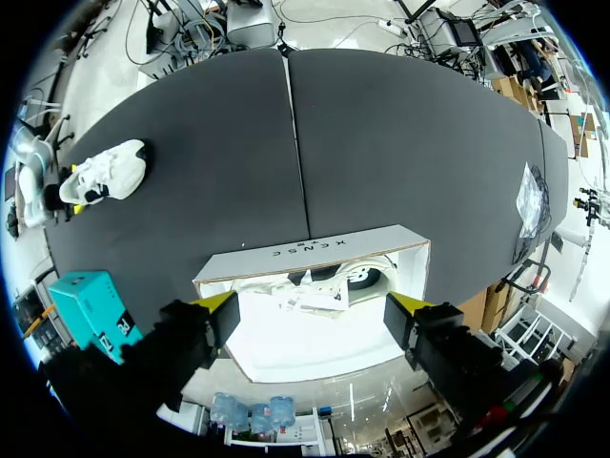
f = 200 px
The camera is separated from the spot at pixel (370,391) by 178.7 cm.
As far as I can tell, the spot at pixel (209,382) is 144.5 cm from the camera.
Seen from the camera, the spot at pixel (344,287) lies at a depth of 28.3 cm.
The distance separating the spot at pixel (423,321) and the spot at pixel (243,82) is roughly 40.1 cm.
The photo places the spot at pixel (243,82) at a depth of 28.2 cm.
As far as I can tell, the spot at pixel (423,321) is 6.5 cm from the camera.
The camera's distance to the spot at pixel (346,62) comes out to 28.8 cm.
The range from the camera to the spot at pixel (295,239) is 36.5 cm.
